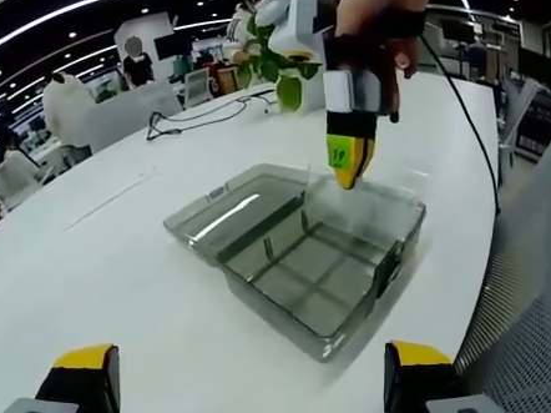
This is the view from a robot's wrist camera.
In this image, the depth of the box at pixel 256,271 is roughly 9 inches.
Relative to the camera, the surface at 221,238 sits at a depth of 10 inches.
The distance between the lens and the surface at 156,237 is 12 inches.
